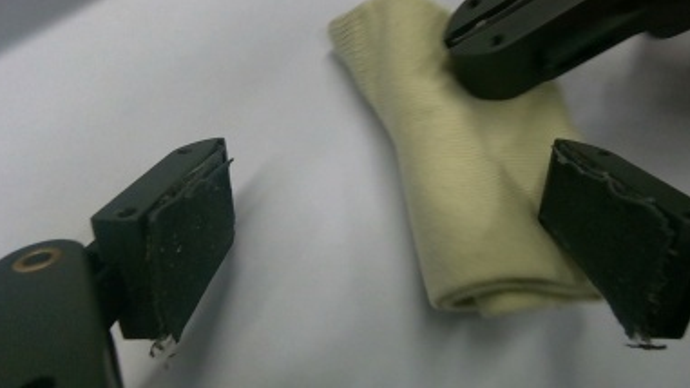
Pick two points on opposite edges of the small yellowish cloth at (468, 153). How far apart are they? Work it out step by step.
Real size ≈ 4.4 cm
Opposite edges: (403, 178), (567, 116)
Size in the image = √((567 − 403)² + (178 − 116)²) = 175 px
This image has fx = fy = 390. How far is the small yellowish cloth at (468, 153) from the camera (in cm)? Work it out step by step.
Distance = focal length × real size ÷ size in the image = 390 × 4.4 ÷ 175 = 9.8 cm
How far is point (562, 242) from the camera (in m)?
0.081
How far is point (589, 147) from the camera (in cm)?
8.0
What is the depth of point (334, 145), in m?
0.121
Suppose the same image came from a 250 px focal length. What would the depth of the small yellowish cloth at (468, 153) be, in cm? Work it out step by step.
Distance = focal length × real size ÷ size in the image = 250 × 4.4 ÷ 175 = 6.3 cm
